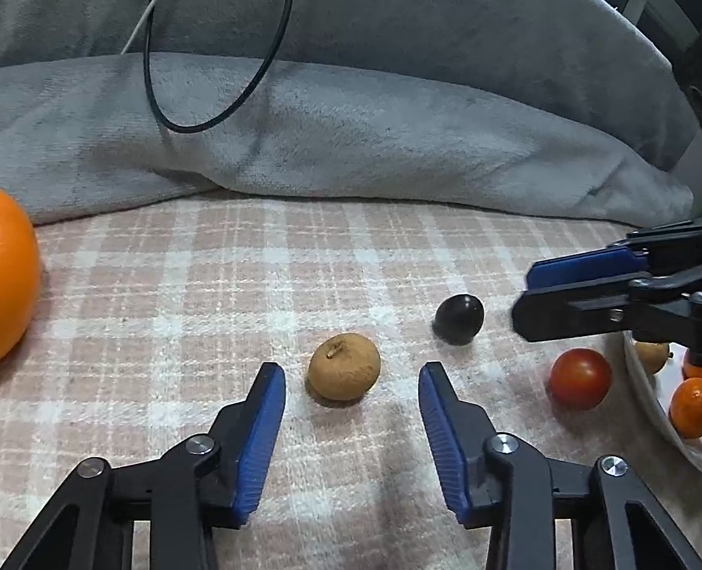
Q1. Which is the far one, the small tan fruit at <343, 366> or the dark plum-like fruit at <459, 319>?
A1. dark plum-like fruit

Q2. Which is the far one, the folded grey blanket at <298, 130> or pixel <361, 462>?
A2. folded grey blanket at <298, 130>

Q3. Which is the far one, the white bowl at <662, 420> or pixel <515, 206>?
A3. pixel <515, 206>

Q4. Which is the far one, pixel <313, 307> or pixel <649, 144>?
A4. pixel <649, 144>

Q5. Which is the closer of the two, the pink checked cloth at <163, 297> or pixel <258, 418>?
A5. pixel <258, 418>

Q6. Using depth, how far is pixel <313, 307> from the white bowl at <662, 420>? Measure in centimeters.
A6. 18.6

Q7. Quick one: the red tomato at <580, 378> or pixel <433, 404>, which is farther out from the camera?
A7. red tomato at <580, 378>

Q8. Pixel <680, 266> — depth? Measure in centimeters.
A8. 12.6

